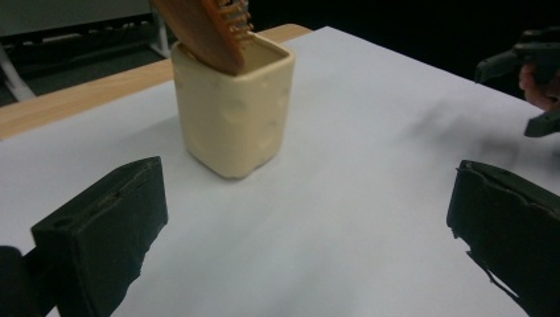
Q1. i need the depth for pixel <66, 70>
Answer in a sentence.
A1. In camera coordinates, pixel <66, 70> has a depth of 150.4 centimeters.

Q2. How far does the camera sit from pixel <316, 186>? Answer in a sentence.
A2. Pixel <316, 186> has a depth from the camera of 28.8 centimeters.

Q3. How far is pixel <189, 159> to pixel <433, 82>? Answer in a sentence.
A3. A straight line from pixel <189, 159> to pixel <433, 82> would be 43.0 centimeters long.

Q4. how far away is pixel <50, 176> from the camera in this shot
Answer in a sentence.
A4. The depth of pixel <50, 176> is 26.0 centimeters.

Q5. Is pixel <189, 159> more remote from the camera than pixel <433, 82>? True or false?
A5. false

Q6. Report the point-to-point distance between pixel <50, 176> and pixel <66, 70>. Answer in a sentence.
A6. The distance separating pixel <50, 176> and pixel <66, 70> is roughly 162.1 centimeters.

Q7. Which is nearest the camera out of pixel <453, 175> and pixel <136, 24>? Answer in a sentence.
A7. Looking at pixel <453, 175> and pixel <136, 24>, the camera sits closer to pixel <453, 175>.

